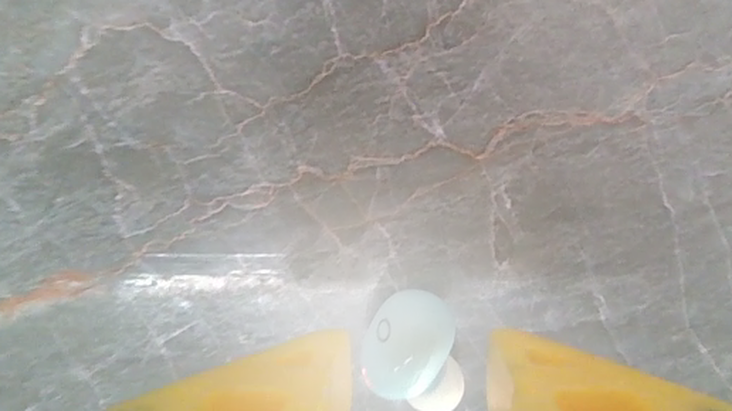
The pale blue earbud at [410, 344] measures 17 mm across.
